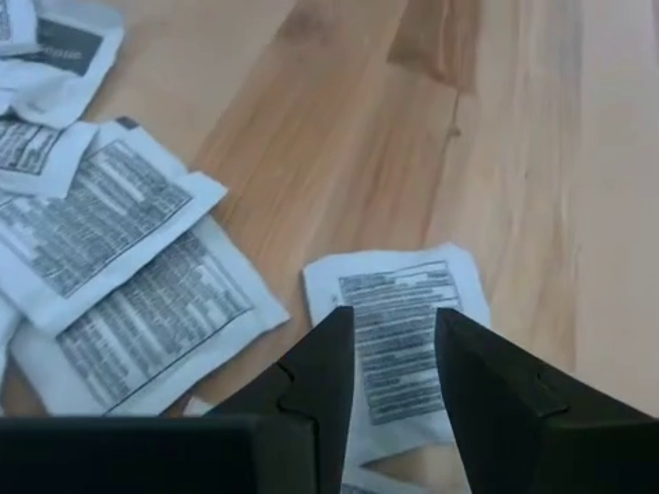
which is nearer, the point at (x=94, y=324) or the point at (x=566, y=63) Answer: the point at (x=94, y=324)
Which of the point at (x=203, y=216) and the point at (x=504, y=117) is the camera farther from? Answer: the point at (x=504, y=117)
What is the distance between the camera and the point at (x=470, y=460) (m)? Answer: ~0.082 m
